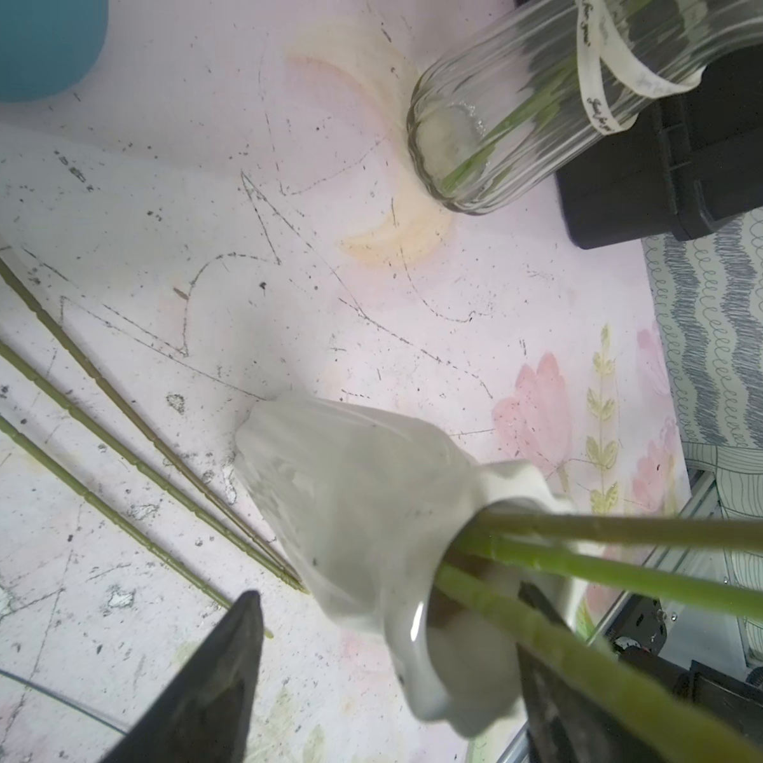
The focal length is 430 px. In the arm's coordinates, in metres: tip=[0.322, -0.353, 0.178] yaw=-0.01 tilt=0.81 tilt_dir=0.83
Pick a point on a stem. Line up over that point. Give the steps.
Stem: at (620, 685)
Where the gripper would land: (390, 613)
Offset right in the picture ≈ 0.009 m
Offset up in the picture ≈ 0.004 m
Picture right, in the arm's axes = (cos(yaw), sin(yaw)) = (cos(-0.01), sin(-0.01)) = (1.000, -0.010)
Picture up, in the arm's axes = (-sin(yaw), cos(yaw)) = (0.010, 1.000)
Move = offset right · picture right + offset up · picture up = 0.009 · (1.000, -0.010) + 0.004 · (0.010, 1.000) = (0.009, 0.004) m
New position = tip + move = (0.322, -0.353) + (0.009, 0.004) = (0.331, -0.349) m
Length of the move = √(0.009² + 0.004²) = 0.010 m
Already lined up (within 0.02 m)? 0.010 < 0.02, so yes
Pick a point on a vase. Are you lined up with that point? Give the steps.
Vase: at (501, 120)
Where the gripper would land: (390, 613)
Offset right in the picture ≈ 0.133 m
Offset up in the picture ≈ 0.202 m
Picture right, in the arm's axes = (cos(yaw), sin(yaw)) = (cos(-0.01), sin(-0.01)) = (1.000, -0.010)
Picture up, in the arm's axes = (-sin(yaw), cos(yaw)) = (0.010, 1.000)
Move = offset right · picture right + offset up · picture up = 0.133 · (1.000, -0.010) + 0.202 · (0.010, 1.000) = (0.135, 0.201) m
New position = tip + move = (0.322, -0.353) + (0.135, 0.201) = (0.457, -0.152) m
Length of the move = √(0.135² + 0.201²) = 0.242 m
Lined up (within 0.02 m)? 0.242 ≥ 0.02, so no
